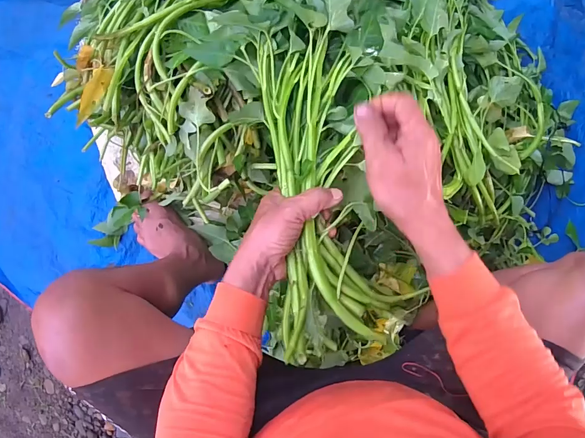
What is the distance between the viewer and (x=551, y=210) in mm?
788

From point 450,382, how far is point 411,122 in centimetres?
32.0

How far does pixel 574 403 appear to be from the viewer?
0.259 meters

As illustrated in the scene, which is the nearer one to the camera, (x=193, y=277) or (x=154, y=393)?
(x=154, y=393)

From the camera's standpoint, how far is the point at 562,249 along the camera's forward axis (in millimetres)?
775

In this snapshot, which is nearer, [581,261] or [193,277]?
[581,261]

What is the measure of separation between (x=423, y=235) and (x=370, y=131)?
0.111m

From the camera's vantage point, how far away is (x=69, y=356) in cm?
31.7

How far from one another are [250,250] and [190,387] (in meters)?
0.161

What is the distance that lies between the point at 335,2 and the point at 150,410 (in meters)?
0.515

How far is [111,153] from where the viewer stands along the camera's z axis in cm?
75.3

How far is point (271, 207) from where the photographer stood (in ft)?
1.453

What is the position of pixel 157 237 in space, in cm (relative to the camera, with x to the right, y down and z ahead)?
(-27.2, 3.2, 74.4)

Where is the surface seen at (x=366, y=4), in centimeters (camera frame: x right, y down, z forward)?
(8.8, -29.2, 45.6)

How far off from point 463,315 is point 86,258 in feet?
2.512

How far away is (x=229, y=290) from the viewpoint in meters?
0.407

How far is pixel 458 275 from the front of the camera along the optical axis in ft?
1.109

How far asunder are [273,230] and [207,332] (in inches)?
5.15

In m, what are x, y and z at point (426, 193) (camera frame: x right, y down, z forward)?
(0.121, -0.025, 0.339)

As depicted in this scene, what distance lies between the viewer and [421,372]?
444mm
